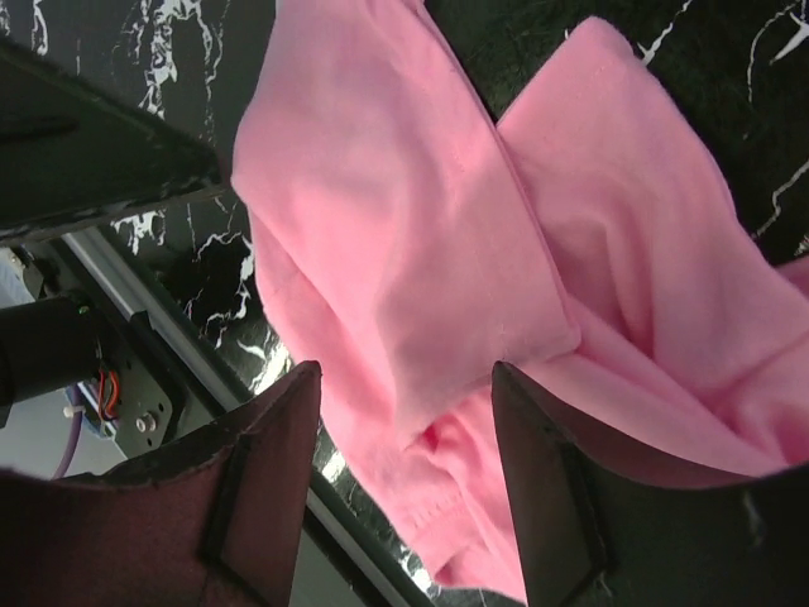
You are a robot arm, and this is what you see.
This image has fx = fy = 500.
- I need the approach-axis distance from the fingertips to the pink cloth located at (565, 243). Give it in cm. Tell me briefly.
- Estimated 3.6 centimeters.
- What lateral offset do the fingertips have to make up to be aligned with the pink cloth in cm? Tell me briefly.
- 5.1 centimeters right, roughly.
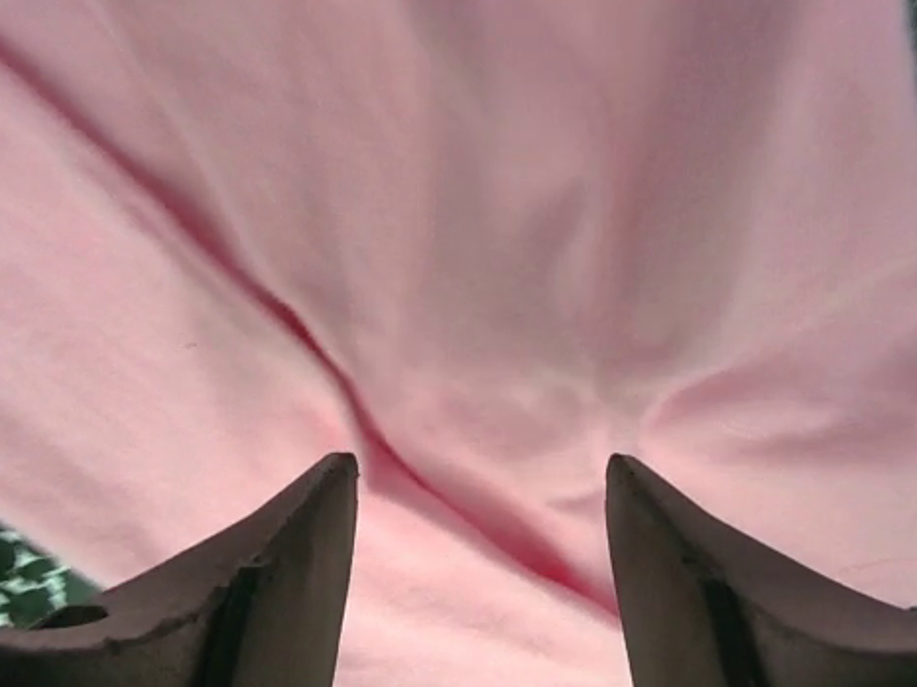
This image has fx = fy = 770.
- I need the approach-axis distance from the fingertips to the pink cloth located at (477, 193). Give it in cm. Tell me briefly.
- Estimated 4.0 centimeters.
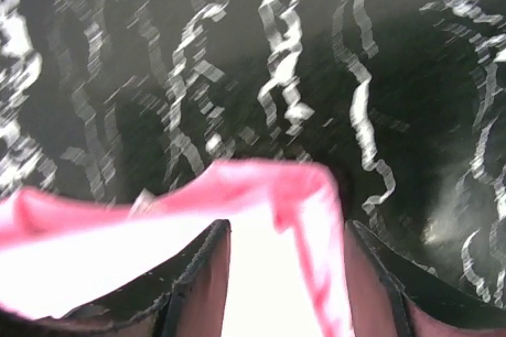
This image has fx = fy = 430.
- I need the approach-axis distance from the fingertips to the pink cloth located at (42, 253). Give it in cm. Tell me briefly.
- Estimated 6.4 centimeters.
